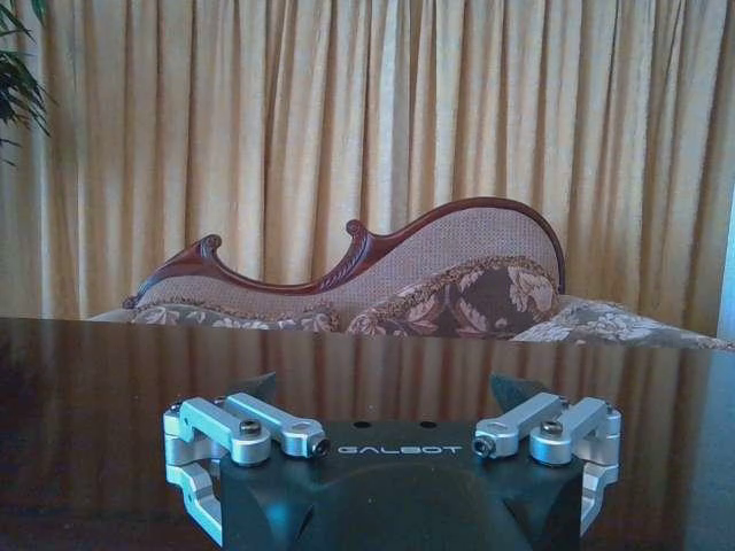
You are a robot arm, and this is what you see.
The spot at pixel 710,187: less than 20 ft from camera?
Yes.
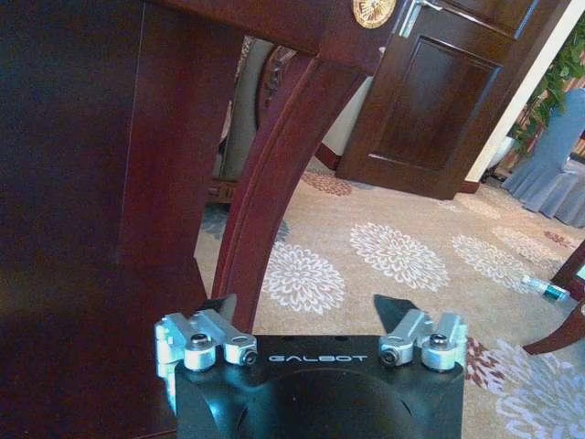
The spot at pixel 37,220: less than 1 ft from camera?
No.
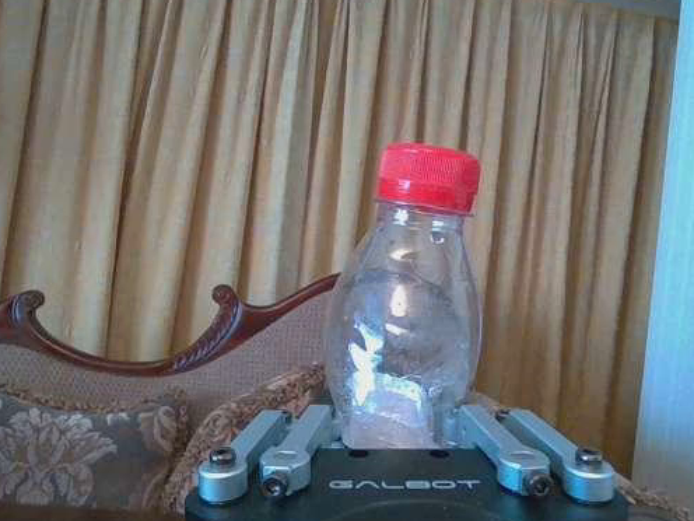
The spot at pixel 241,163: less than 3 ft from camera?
No.
